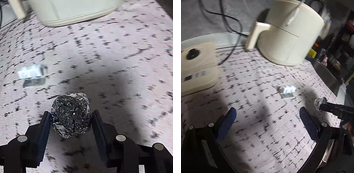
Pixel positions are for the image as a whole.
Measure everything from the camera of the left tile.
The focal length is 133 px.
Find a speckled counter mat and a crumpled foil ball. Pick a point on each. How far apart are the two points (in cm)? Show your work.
Speckled counter mat: at (135, 72), depth ~ 16.9 cm
Crumpled foil ball: at (70, 117), depth ~ 11.1 cm
Offset across the image ~ 10.0 cm
Depth offset = 16.9 - 11.1 = 5.8 cm
Straight-line distance = sqrt(offset across the image**2 + depth offset**2) = sqrt(10.0**2 + 5.8**2) = 11.6 cm
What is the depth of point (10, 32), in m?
0.34
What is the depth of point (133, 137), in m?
0.13
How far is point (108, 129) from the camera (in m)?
0.08
